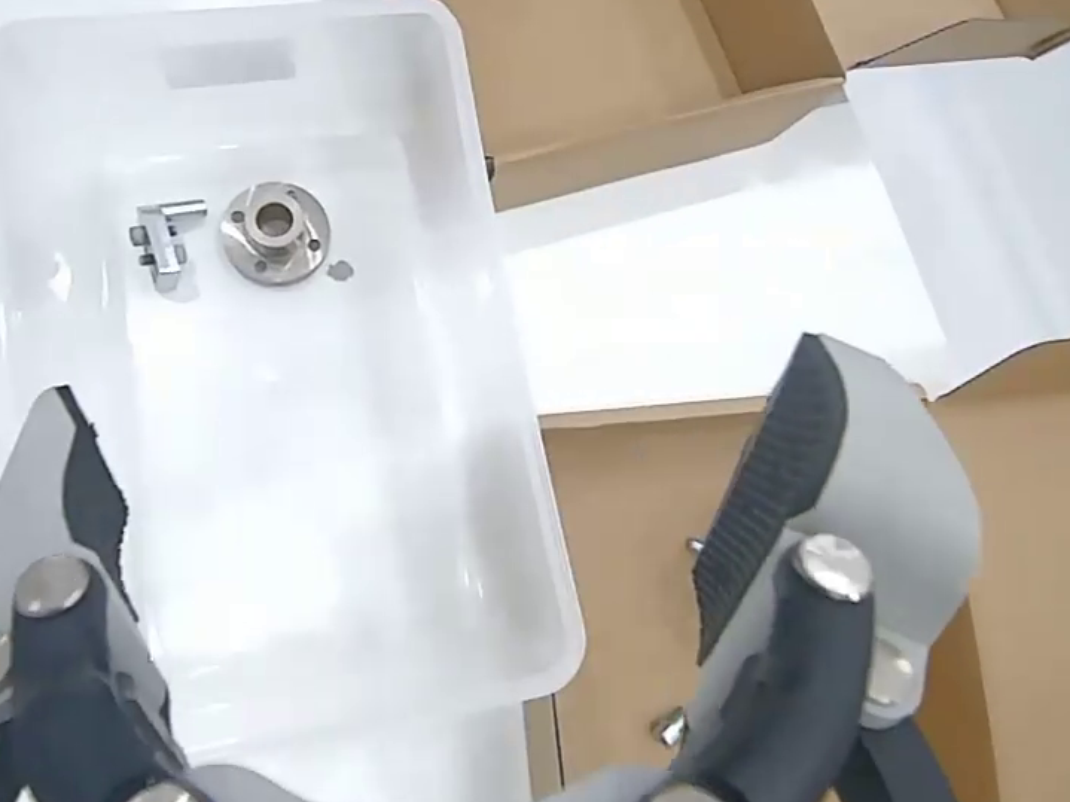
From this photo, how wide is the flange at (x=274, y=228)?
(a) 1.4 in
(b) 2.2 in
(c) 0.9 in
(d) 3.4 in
b
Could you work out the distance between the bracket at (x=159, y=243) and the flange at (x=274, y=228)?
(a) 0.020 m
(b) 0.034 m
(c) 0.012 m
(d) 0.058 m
d
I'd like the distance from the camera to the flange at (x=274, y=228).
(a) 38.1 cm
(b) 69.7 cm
a
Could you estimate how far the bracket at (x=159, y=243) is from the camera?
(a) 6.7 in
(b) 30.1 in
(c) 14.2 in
c
